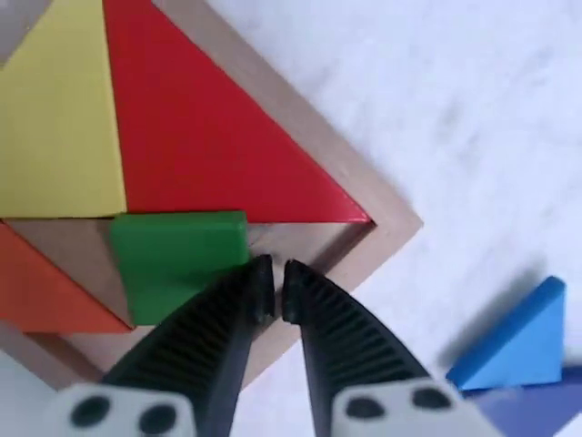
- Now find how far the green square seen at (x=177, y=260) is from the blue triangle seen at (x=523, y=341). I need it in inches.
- about 4.1 in
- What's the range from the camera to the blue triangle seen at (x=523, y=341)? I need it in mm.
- about 123 mm
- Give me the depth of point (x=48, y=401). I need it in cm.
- about 13.9 cm
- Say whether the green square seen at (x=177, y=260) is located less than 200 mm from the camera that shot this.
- yes
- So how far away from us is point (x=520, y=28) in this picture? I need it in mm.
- about 108 mm
